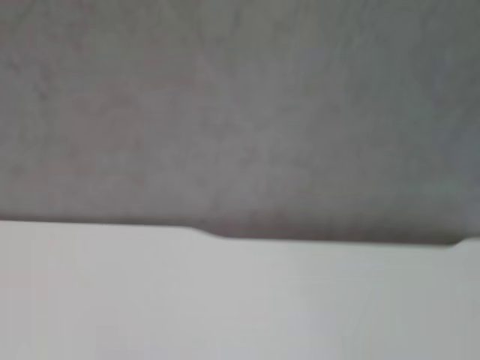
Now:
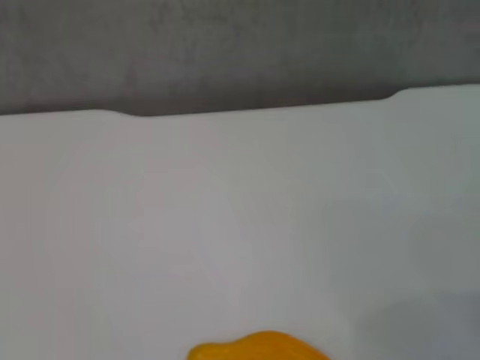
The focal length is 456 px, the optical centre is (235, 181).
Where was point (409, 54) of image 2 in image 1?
[460, 214]
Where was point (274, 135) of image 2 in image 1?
[333, 274]
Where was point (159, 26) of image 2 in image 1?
[238, 164]
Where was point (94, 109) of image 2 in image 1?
[167, 226]
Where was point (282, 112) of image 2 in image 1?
[339, 252]
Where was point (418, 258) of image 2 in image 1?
out of view
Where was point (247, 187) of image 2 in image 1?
[309, 324]
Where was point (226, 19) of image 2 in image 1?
[297, 165]
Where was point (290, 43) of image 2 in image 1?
[351, 191]
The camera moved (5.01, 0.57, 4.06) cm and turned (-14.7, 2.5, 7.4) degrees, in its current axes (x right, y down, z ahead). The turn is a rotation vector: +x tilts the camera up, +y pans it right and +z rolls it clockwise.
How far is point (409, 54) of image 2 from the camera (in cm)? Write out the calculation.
Same point in image 1: (460, 214)
Lens distortion: small
With the camera's turn undone = (460, 214) rotated by (14.7, -2.5, -7.4) degrees = (435, 68)
Disparity in x = 435 − 409 = 26 px
Pixels from centre = 435 − 235 = 200 px
Depth = (focal length × move right − pixels from centre × move ahead) ÷ disparity = (456 × 5.01 − 200 × 4.06) ÷ 26 = (2284.56 − 812) ÷ 26 = 1472.56 ÷ 26 = 56.6 cm
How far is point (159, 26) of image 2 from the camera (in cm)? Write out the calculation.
Same point in image 1: (238, 164)
Lens distortion: small
With the camera's turn undone = (238, 164) rotated by (14.7, -2.5, -7.4) degrees = (208, 44)
Disparity in x = 208 − 159 = 49 px
Pixels from centre = 208 − 235 = -27 px
Depth = (focal length × move right − pixels from centre × move ahead) ÷ disparity = (456 × 5.01 − (-27) × 4.06) ÷ 49 = (2284.56 − (-109.62)) ÷ 49 = 2394.18 ÷ 49 = 48.9 cm
